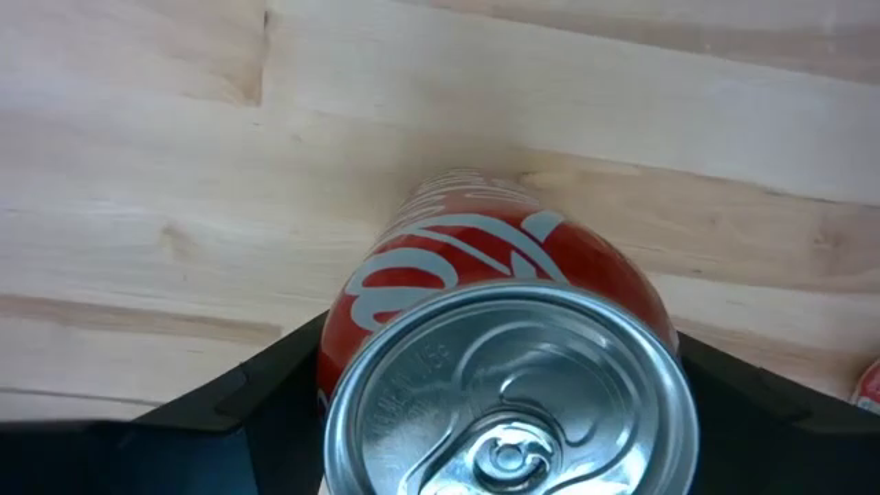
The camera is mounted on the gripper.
hand lateral shift for the red can @ (472, 234) (centimetres) = left: 0.5
Up/down (gripper camera) from the gripper's centerline to the red can @ (472, 234) = up
